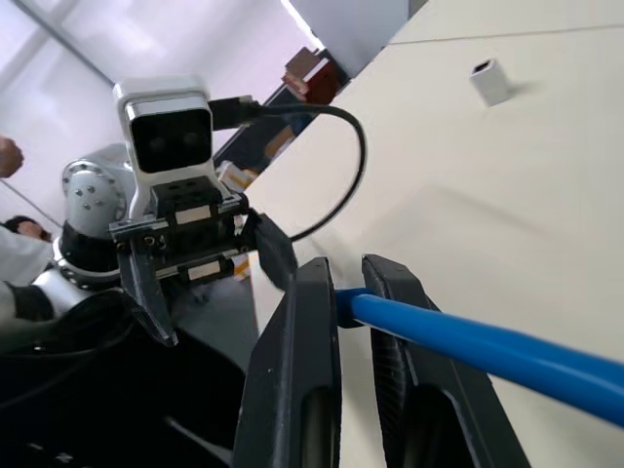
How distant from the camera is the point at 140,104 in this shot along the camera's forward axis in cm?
18.2

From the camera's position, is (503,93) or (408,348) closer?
(408,348)

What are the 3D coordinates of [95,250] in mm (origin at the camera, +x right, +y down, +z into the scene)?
(-172, 13, 310)

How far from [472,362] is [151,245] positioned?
19.0cm

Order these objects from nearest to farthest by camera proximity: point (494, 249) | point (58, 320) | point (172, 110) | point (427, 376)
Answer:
point (427, 376) → point (172, 110) → point (494, 249) → point (58, 320)

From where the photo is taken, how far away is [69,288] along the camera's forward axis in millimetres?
331

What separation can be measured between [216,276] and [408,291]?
0.172 meters

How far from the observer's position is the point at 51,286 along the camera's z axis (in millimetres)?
331

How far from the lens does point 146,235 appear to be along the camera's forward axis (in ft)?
0.682

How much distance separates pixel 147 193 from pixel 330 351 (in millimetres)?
186

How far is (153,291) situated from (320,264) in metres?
0.124

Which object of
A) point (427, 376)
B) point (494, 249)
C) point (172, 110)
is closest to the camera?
point (427, 376)

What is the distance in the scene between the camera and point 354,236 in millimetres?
358

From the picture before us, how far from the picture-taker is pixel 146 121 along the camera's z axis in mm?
183

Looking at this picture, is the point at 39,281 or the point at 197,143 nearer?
the point at 197,143

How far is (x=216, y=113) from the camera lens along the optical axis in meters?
0.213

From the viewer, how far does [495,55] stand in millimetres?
388

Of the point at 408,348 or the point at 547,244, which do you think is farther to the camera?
the point at 547,244

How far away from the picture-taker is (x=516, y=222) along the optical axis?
0.796 feet

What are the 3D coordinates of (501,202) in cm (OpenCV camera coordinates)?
(13.3, -2.1, 26.2)

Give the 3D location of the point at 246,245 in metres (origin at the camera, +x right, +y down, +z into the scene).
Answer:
(-0.038, 0.007, 0.240)

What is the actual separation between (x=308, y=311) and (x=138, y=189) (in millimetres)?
176

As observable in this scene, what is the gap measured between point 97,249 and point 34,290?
3.04 inches
